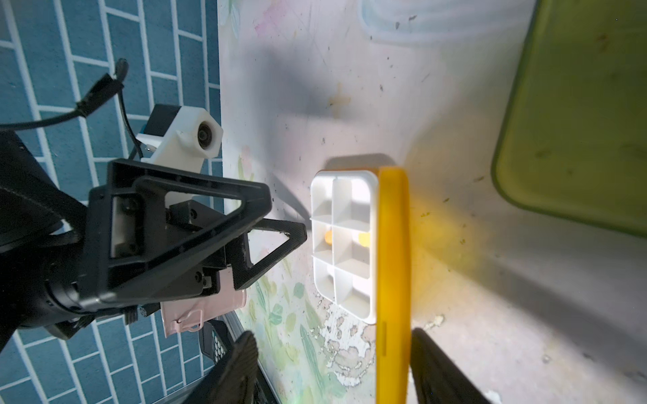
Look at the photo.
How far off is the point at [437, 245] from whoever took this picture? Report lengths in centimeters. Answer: 12.3 cm
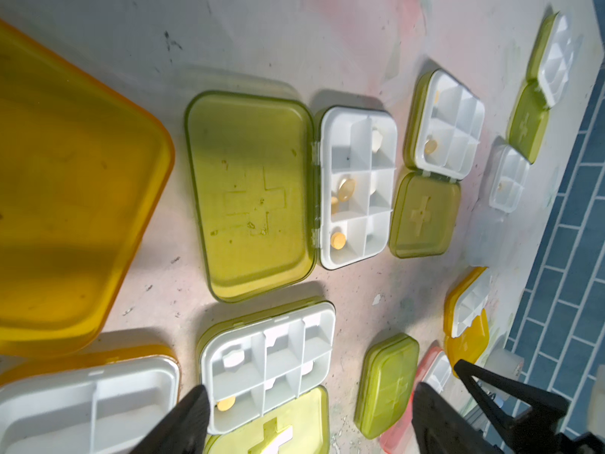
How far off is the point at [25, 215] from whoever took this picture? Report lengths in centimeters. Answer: 9.8 cm
